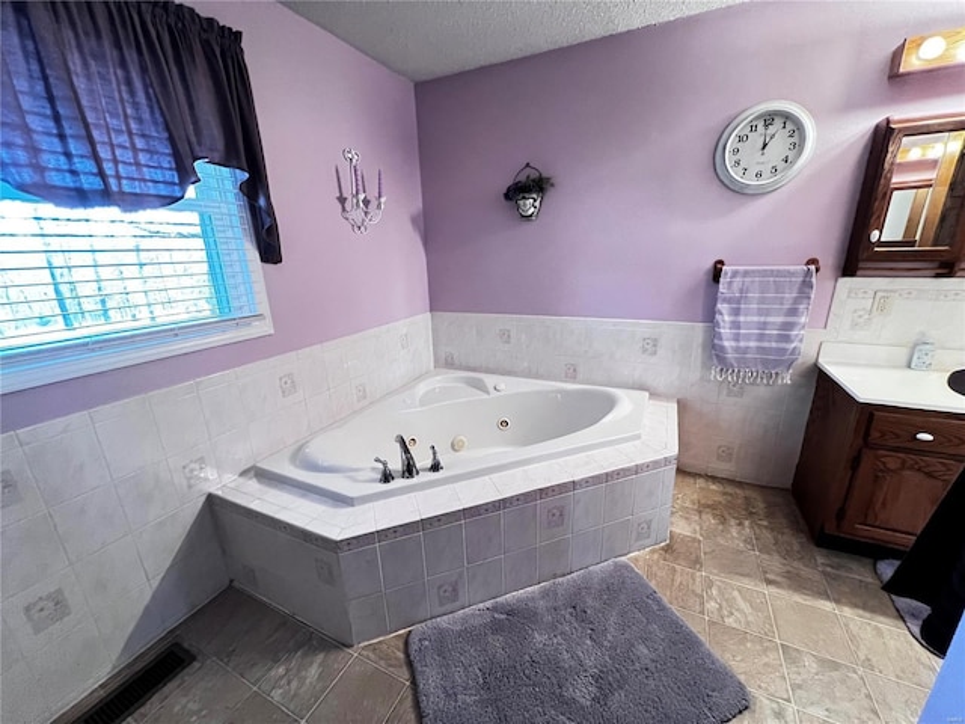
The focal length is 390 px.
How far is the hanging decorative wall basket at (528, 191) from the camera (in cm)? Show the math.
Edge pixels: (548, 175), (520, 218)
True span ≈ 29.4 cm
Span in pixels = √((548 − 520)² + (218 − 175)²) = 51 px
Distance = focal length × true span / span in pixels = 390 × 29.4 / 51 = 224.8 cm
